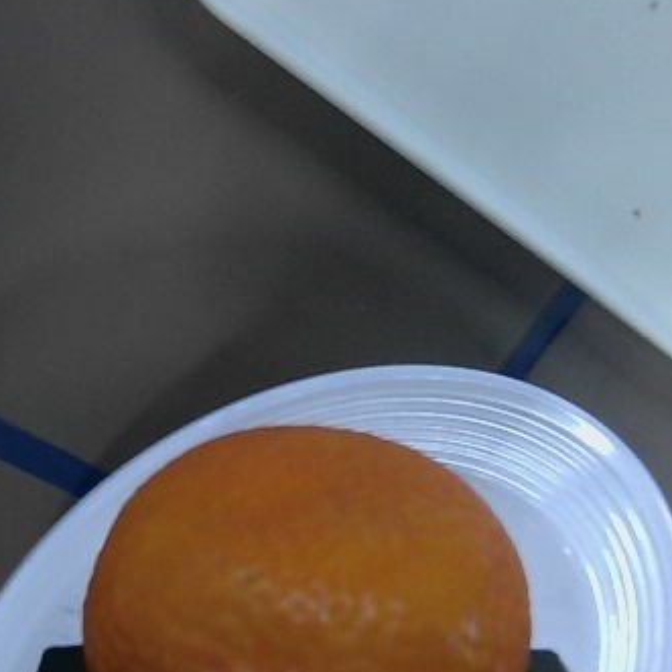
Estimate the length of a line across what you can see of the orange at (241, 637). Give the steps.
Physical size ≈ 6.6 cm
Opposite edges: (86, 637), (528, 637)
Size in the image = 528 - 86 = 442 px
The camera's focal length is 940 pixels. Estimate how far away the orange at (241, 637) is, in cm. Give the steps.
Distance = focal length × physical size / size in the image = 940 × 6.6 / 442 = 14.0 cm
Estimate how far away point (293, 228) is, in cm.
24.9
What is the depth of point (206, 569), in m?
0.135
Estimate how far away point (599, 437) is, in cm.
25.6
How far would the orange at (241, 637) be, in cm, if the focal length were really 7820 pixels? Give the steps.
Distance = focal length × physical size / size in the image = 7820 × 6.6 / 442 = 116.8 cm
